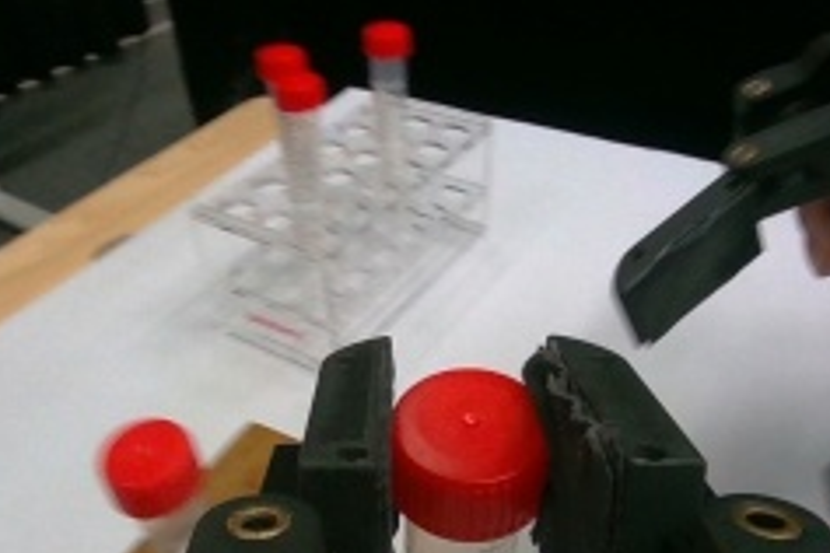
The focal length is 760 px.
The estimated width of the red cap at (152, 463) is 19 millimetres.
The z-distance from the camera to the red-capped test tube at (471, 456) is 84 millimetres.
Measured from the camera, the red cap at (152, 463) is 163 millimetres away.
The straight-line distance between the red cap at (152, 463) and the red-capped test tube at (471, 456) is 100 millimetres.
